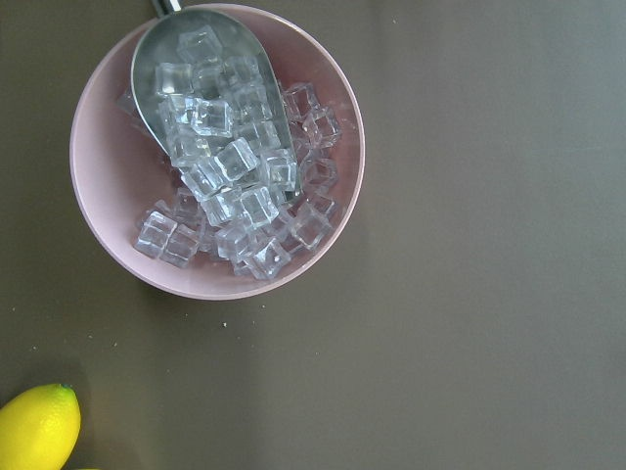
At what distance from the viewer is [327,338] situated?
39.4 cm

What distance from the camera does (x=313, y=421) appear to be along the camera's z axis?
1.290 feet

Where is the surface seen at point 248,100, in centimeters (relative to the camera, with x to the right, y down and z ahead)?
(-4.4, -9.2, 31.2)

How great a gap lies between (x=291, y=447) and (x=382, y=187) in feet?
0.790

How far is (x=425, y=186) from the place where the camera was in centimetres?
39.5

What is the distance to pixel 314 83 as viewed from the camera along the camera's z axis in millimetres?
340

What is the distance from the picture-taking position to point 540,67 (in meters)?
0.396

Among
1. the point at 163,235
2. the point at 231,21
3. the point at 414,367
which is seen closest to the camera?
the point at 231,21

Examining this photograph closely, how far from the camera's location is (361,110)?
0.397 metres

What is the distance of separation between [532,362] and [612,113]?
9.02 inches

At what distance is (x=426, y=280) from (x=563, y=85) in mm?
209

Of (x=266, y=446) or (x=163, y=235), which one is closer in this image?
(x=163, y=235)

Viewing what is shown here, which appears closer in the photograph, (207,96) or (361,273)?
(207,96)

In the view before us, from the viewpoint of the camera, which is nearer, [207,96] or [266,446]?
[207,96]

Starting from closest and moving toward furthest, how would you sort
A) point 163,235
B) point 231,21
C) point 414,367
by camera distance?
point 231,21 → point 163,235 → point 414,367

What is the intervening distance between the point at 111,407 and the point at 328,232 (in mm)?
255

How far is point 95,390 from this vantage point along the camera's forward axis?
0.397 metres

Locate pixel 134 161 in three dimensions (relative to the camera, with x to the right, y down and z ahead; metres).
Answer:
(-0.142, -0.058, 0.360)

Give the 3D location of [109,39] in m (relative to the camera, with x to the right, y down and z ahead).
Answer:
(-0.184, -0.174, 0.406)

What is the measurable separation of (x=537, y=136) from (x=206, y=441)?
15.49 inches

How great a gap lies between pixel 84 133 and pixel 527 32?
0.373 m

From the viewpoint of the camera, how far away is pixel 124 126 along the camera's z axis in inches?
13.56

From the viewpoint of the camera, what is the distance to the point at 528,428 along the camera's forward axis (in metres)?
0.389
